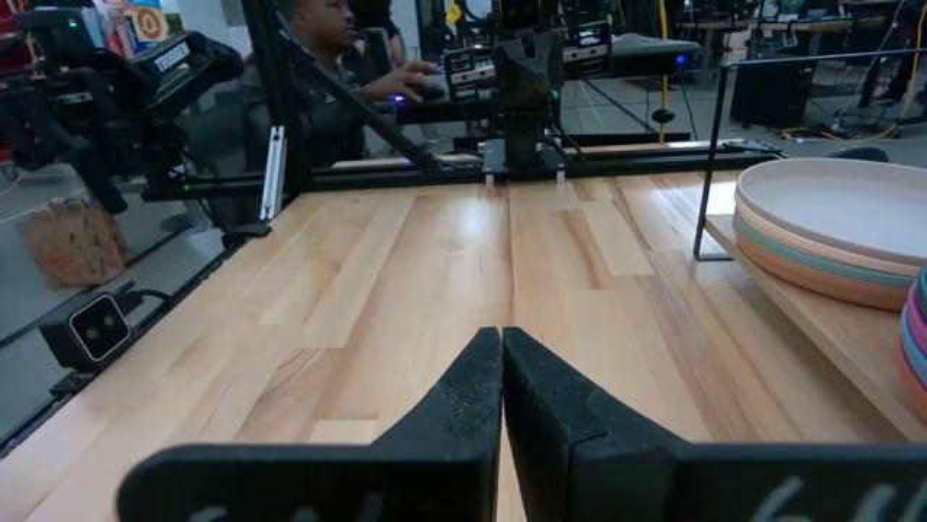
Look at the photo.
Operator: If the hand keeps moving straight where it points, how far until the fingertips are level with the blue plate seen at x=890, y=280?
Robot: 15.7 centimetres.
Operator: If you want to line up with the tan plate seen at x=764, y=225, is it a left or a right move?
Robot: Should be right.
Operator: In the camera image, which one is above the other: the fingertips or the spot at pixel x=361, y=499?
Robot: In the camera image, the fingertips are above the spot at pixel x=361, y=499.
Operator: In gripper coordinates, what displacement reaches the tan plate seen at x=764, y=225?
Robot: Move the gripper 20.5 centimetres right, 3.6 centimetres down and 22.6 centimetres forward.
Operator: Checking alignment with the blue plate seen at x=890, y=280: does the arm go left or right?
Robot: Right!
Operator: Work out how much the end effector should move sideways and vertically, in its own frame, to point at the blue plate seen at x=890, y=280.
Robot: It's 24.1 centimetres right and 5.0 centimetres down.
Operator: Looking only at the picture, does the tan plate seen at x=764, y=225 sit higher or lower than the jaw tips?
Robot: In the picture, the tan plate seen at x=764, y=225 appears higher than the jaw tips.
